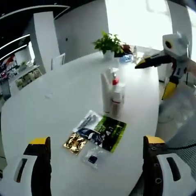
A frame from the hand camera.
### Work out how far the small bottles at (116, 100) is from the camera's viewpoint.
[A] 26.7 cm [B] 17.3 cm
A

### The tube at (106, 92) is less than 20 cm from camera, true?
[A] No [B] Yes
A

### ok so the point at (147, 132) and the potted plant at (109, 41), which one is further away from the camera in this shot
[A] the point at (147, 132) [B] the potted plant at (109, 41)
B

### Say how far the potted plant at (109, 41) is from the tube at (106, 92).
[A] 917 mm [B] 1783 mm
A

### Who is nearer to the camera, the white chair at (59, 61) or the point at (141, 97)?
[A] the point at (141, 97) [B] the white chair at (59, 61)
A

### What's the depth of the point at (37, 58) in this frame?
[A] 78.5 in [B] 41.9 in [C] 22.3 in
A

